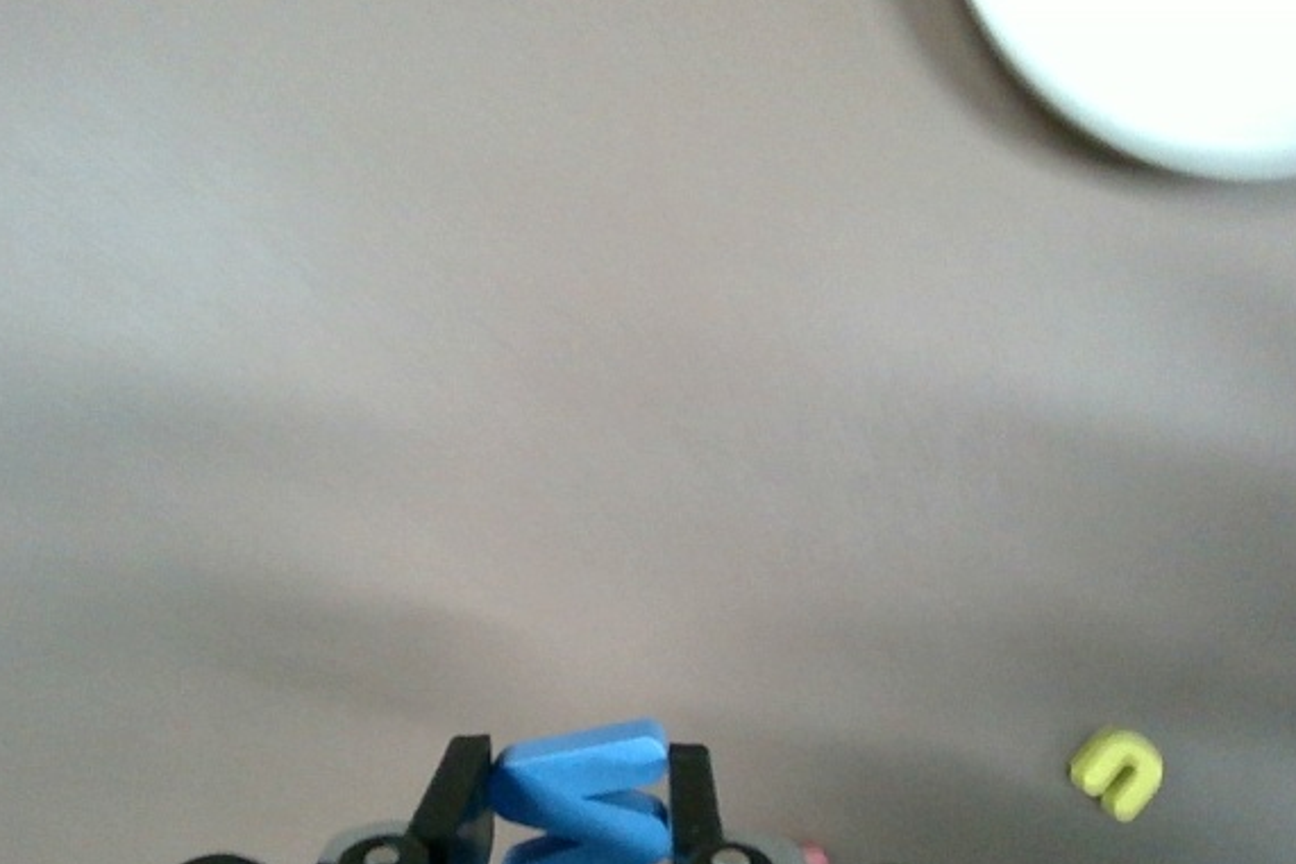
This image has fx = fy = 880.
Side to side, the width of the yellow letter at pixel column 1120, row 772 is about 1.1 inches.
The image puts the yellow letter at pixel column 1120, row 772 at a depth of 11.8 inches.
The distance between the lens and the blue zigzag letter at pixel column 582, row 767 is 5.7 inches.
